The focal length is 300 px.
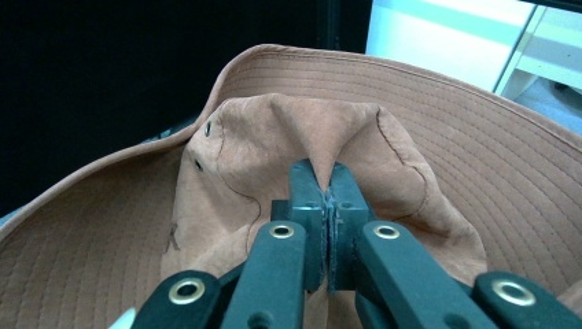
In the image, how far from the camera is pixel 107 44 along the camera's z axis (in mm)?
1031

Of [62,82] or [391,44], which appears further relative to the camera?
[391,44]

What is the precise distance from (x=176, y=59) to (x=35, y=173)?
68.5 centimetres

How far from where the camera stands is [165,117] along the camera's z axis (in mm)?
1356

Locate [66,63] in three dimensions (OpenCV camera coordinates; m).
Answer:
(-0.740, -0.333, 0.978)

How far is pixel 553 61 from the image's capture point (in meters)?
1.085

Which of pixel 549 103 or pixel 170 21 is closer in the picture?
pixel 170 21

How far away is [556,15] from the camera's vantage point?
3.310ft

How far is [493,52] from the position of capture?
118.6 centimetres

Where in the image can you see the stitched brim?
(481, 151)

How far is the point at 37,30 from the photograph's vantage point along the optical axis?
0.885 metres

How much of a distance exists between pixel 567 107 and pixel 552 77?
0.473 metres

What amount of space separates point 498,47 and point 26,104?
170.9 cm

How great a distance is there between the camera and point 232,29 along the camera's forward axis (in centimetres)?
131.6

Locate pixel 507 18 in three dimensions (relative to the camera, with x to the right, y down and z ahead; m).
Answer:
(0.798, -0.538, 1.091)

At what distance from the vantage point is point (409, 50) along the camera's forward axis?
54.17 inches

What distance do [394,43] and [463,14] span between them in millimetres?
301
